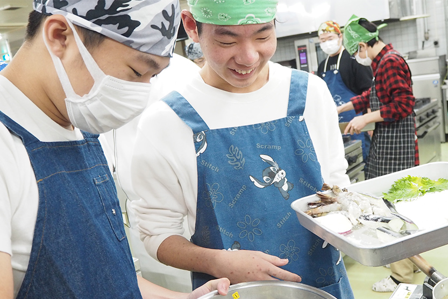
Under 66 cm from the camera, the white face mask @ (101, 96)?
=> no
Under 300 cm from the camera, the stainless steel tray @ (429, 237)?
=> yes
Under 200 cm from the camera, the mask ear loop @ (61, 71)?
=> yes
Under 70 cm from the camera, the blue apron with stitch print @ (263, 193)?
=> no
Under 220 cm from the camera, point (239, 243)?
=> yes
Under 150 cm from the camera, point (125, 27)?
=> yes
